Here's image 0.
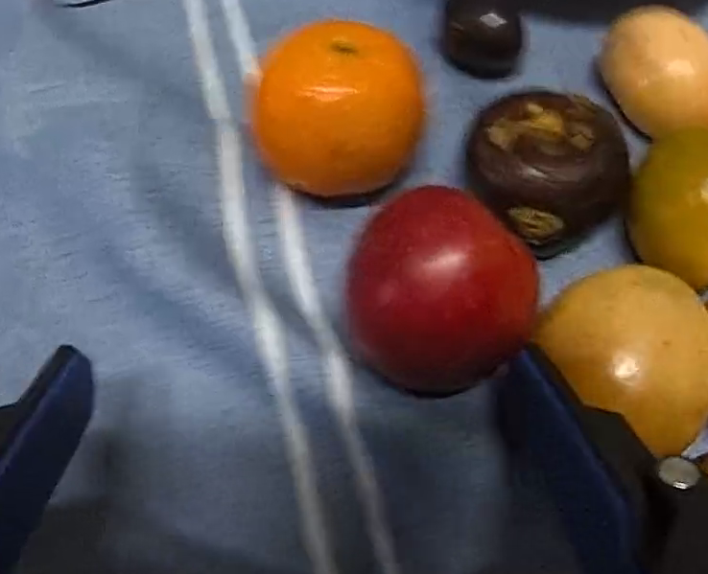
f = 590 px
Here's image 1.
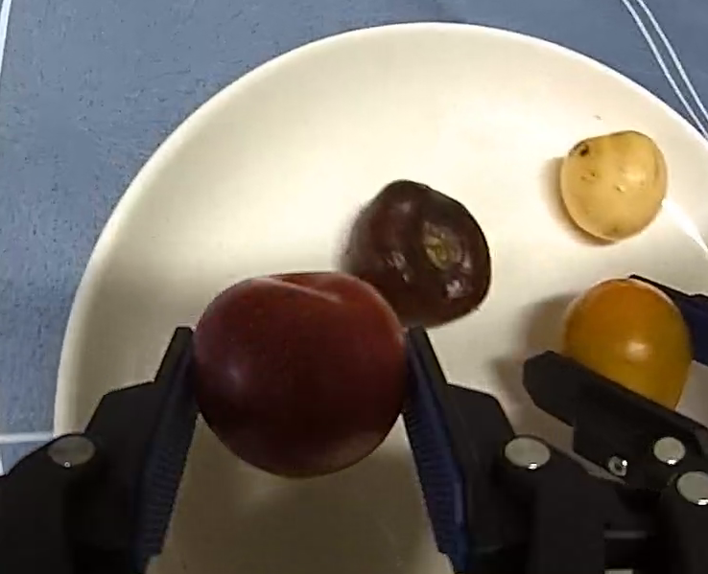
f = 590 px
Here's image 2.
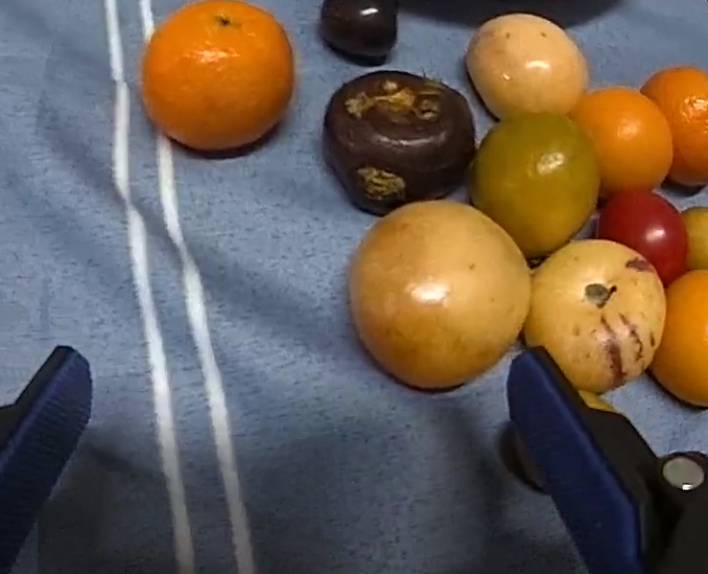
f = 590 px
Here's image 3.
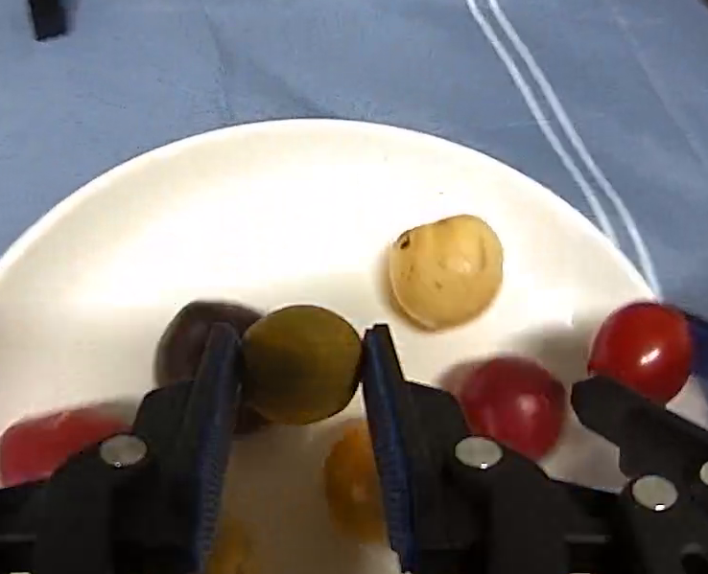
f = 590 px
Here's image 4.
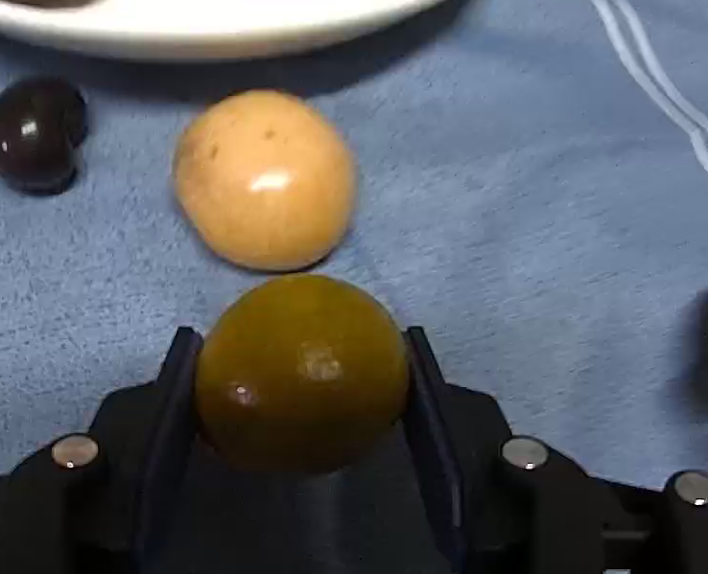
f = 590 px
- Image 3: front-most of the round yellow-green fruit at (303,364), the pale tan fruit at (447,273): The round yellow-green fruit.
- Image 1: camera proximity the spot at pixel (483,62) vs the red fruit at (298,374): The red fruit at (298,374).
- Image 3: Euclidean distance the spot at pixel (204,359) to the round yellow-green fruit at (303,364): 20 millimeters.
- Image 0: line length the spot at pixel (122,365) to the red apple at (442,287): 78 millimeters.
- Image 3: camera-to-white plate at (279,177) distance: 199 millimeters.
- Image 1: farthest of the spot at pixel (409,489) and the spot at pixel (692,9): The spot at pixel (692,9).
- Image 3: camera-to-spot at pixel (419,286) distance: 189 millimeters.
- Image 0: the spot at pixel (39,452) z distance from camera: 87 millimeters.
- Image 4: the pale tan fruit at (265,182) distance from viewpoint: 128 millimeters.
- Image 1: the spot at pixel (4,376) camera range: 143 millimeters.
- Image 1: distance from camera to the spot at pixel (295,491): 151 millimeters.
